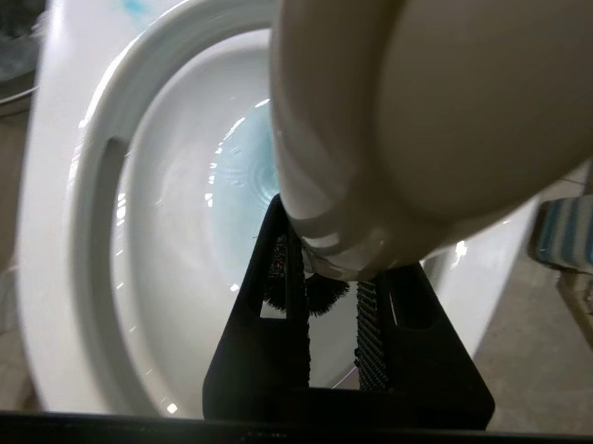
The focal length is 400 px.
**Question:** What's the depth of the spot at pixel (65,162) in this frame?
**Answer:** 29.4 cm

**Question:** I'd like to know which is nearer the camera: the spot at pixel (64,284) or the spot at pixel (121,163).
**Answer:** the spot at pixel (64,284)

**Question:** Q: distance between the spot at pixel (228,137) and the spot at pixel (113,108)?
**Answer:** 13.7 cm

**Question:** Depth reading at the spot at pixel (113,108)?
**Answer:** 31.0 cm

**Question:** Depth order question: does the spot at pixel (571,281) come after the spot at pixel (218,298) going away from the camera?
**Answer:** yep

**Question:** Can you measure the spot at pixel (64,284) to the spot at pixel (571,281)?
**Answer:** 70.5 cm

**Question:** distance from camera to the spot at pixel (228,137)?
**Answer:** 42.7 cm

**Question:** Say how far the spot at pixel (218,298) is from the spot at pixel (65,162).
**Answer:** 20.2 cm

